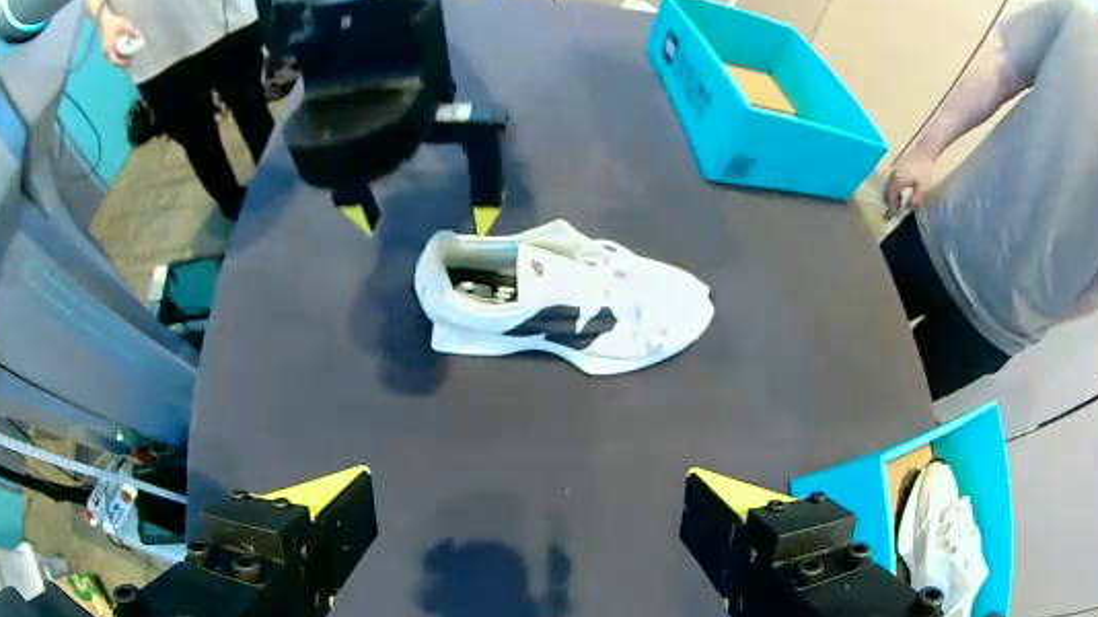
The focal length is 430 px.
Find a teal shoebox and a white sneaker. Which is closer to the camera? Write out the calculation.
Teal shoebox: at (770, 116), depth ≈ 43.6 cm
White sneaker: at (568, 295), depth ≈ 35.3 cm
Compare the depths: 35.3 < 43.6
Closer to the camera: white sneaker
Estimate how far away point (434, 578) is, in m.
0.328
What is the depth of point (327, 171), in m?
0.169
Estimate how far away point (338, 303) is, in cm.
43.3
